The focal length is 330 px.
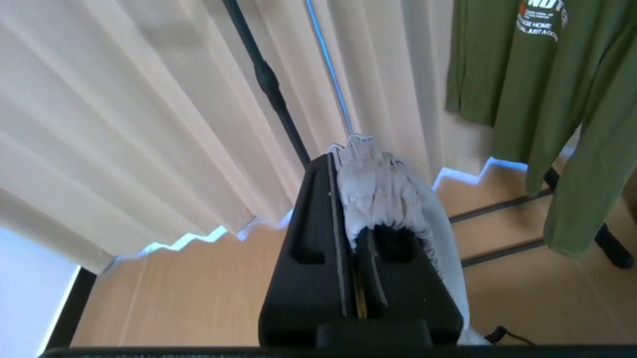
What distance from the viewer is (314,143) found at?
3.538ft

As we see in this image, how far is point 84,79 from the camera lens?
778 mm

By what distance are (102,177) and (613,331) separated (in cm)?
155.6

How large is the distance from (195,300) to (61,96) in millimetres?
878

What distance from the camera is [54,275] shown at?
1.312m

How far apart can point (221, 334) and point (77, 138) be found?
2.691ft

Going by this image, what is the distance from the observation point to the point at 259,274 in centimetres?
127.6

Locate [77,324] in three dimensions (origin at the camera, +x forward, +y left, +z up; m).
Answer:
(1.377, 1.039, -0.632)

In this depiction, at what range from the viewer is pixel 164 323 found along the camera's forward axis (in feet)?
4.233

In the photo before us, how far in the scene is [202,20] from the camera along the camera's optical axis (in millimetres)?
698

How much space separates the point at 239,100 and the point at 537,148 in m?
0.729

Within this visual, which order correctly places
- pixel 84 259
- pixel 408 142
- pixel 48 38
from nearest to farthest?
pixel 48 38 → pixel 408 142 → pixel 84 259

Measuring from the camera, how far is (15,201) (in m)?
1.150

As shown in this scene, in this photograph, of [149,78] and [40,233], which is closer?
[149,78]

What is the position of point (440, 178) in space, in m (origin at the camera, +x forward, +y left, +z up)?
(1.256, -0.482, 0.003)

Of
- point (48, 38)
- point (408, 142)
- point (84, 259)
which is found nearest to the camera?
point (48, 38)

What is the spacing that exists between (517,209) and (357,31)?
2.720 feet

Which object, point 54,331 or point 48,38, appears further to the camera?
point 54,331

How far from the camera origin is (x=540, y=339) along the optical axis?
86.6cm

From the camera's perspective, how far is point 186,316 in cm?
127.7

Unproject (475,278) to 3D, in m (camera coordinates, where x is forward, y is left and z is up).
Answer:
(1.009, -0.499, -0.315)

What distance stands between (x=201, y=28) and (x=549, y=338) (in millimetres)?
1181

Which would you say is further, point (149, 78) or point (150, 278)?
point (150, 278)
